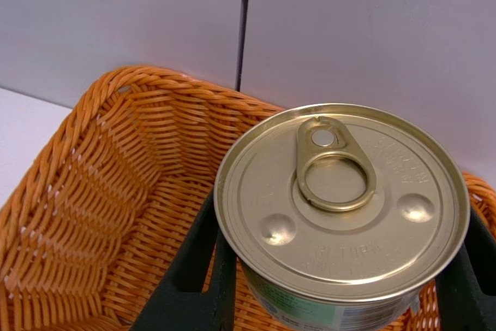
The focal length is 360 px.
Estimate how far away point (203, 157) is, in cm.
27.9
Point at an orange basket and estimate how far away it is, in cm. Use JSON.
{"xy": [62, 271], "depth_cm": 20.9}
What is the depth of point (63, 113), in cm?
30.5
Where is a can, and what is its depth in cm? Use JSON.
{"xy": [341, 194], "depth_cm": 9.6}
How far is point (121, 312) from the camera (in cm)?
24.1
